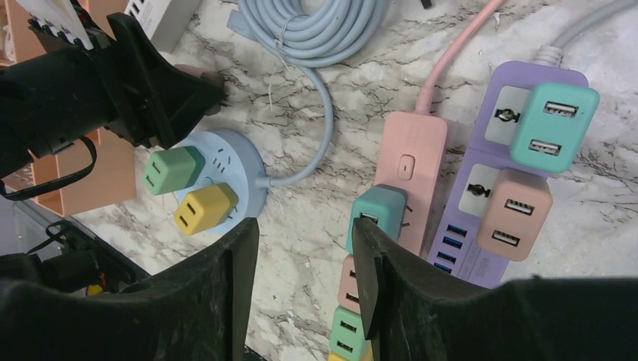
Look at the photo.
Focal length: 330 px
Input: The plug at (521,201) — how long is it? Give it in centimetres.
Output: Roughly 4.6 centimetres.
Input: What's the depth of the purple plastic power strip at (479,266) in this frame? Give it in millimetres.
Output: Looks like 219 millimetres.
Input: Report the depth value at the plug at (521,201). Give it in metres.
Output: Approximately 0.160 metres.
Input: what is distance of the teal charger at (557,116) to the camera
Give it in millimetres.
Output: Approximately 146 millimetres.
